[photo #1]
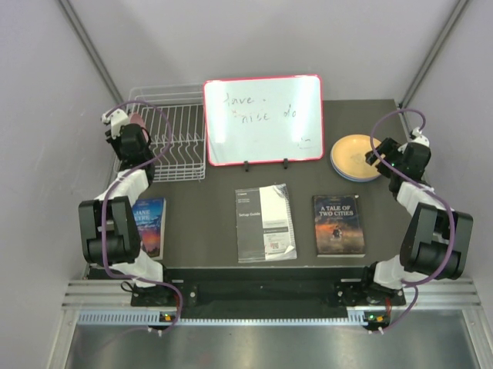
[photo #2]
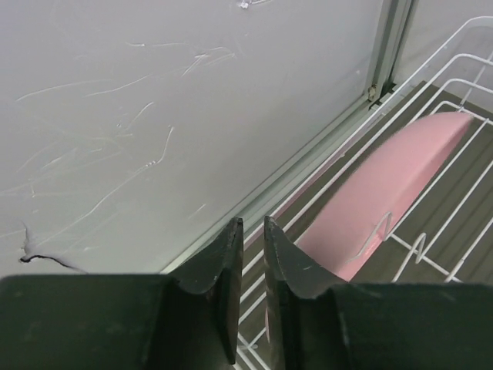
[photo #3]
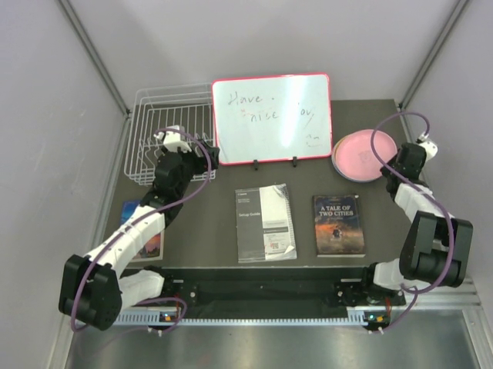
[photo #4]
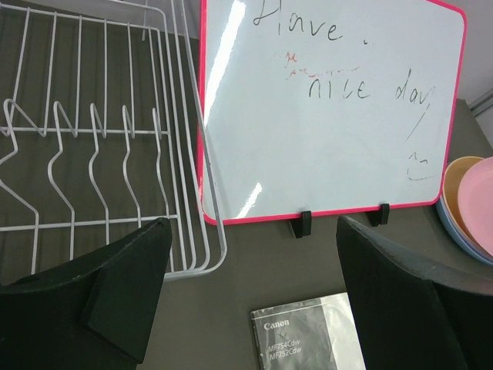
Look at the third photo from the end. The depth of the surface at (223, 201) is 39.2 cm.
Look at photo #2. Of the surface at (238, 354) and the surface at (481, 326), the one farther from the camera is the surface at (238, 354).
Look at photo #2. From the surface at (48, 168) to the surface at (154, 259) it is 18.9 cm.
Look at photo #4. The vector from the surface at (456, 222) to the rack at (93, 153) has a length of 54.1 cm.
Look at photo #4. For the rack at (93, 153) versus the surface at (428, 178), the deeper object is the surface at (428, 178).
